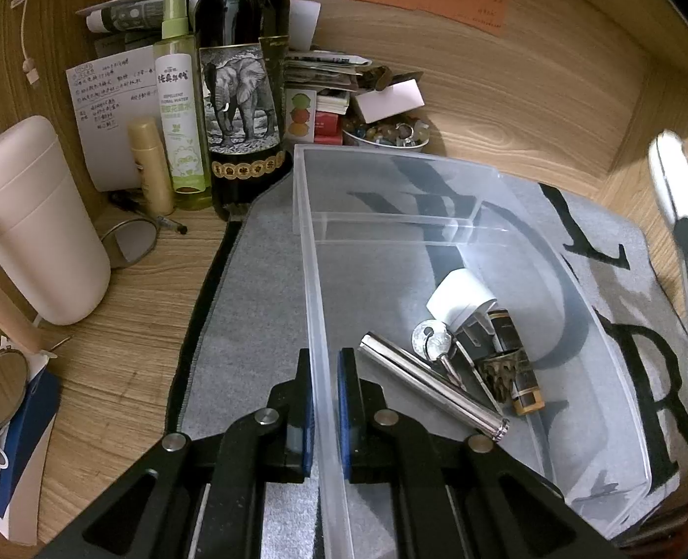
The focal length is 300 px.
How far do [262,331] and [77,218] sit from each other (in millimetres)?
159

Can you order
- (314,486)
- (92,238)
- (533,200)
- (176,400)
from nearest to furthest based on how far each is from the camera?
(314,486)
(176,400)
(92,238)
(533,200)

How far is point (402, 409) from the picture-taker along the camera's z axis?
160 millimetres

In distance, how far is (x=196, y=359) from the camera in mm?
166

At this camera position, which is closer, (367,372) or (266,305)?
(367,372)

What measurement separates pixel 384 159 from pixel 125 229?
25.3 cm

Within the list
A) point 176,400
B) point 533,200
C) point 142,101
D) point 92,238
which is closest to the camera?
point 176,400

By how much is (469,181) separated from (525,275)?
86mm

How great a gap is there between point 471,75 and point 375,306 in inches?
13.68

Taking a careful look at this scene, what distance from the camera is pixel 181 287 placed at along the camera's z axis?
209 millimetres

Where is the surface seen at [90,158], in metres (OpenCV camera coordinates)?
(-0.252, -0.123, 0.206)

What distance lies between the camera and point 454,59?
11.78 inches

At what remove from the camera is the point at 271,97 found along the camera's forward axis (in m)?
0.185

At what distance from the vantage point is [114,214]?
0.842ft

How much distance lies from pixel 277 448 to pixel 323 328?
0.047 metres

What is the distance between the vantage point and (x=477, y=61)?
29.7cm

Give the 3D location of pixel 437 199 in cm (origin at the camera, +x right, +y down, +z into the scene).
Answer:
(7.6, -6.5, 23.2)

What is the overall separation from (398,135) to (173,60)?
0.776 feet

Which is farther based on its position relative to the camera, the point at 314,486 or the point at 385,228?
the point at 385,228

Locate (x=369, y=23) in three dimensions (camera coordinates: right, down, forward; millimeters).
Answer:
(34, -309, 269)

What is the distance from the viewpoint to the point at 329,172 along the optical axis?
0.203m

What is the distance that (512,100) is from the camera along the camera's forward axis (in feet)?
1.092

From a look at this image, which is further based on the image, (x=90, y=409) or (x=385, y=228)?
(x=385, y=228)
